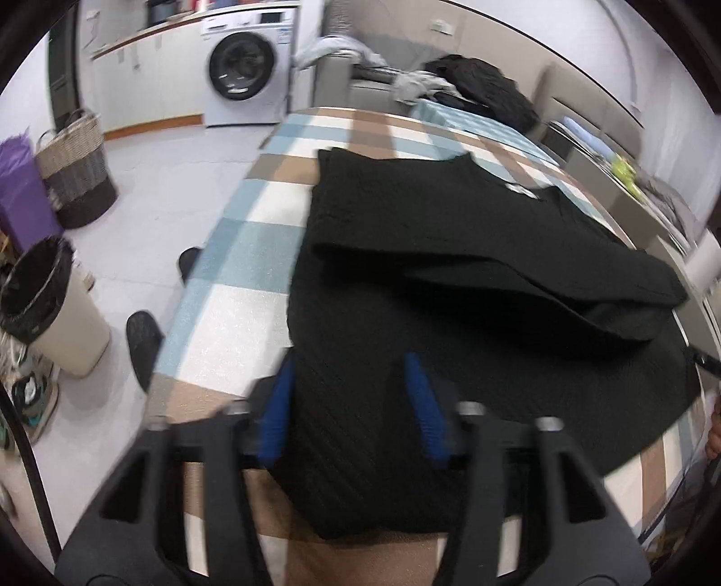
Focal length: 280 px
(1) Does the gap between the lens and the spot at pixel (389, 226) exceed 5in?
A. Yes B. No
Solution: A. Yes
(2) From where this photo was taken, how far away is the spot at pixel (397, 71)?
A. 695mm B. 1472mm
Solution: B. 1472mm
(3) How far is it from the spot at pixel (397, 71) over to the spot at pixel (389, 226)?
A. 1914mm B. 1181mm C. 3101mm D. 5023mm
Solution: A. 1914mm
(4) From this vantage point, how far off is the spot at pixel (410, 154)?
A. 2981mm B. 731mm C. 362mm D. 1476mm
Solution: C. 362mm
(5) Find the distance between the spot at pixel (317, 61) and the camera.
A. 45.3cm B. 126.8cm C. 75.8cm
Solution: B. 126.8cm
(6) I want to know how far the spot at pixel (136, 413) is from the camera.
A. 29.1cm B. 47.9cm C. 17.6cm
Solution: B. 47.9cm
